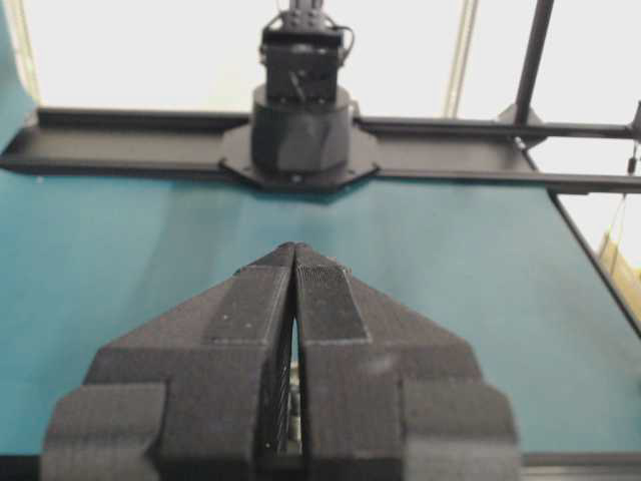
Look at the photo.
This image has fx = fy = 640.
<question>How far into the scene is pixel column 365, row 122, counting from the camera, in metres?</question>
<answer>I'd estimate 0.986 m.</answer>
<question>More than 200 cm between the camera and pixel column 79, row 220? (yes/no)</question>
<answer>no</answer>
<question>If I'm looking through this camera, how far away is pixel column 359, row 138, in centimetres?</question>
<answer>Depth: 91.4 cm.</answer>
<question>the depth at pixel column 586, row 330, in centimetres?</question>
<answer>It's about 57.3 cm away.</answer>
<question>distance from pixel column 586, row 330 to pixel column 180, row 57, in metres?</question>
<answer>Best guess: 1.136 m.</answer>
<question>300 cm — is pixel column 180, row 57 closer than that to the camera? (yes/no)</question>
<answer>yes</answer>
